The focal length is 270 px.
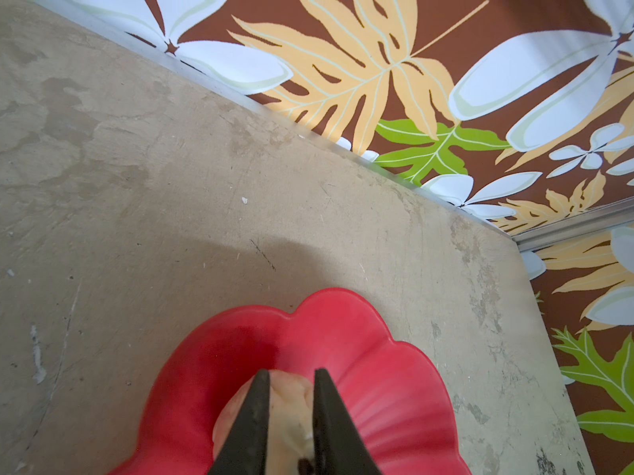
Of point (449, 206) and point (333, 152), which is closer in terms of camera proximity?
point (333, 152)

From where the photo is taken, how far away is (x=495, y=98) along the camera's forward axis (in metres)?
0.317

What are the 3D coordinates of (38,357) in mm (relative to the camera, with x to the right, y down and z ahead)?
(-137, 55, 118)

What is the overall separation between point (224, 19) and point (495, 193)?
0.478 meters

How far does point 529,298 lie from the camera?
0.519 m

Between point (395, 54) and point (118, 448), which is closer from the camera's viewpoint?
point (118, 448)

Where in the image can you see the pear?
(289,415)

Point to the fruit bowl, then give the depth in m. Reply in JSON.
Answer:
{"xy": [386, 391], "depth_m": 0.208}

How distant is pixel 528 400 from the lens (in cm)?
39.5

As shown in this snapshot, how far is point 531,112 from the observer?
1.105 feet

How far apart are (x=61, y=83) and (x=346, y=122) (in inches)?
10.71

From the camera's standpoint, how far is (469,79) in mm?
294

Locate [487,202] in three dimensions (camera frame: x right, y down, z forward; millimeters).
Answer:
(304, -59, 512)

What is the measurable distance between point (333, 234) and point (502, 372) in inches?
11.89

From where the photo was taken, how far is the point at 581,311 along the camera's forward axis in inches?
21.72

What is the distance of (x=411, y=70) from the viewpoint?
0.281 metres

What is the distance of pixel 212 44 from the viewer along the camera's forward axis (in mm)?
244

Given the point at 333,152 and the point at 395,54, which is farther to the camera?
the point at 333,152

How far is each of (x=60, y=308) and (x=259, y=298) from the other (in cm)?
11.6
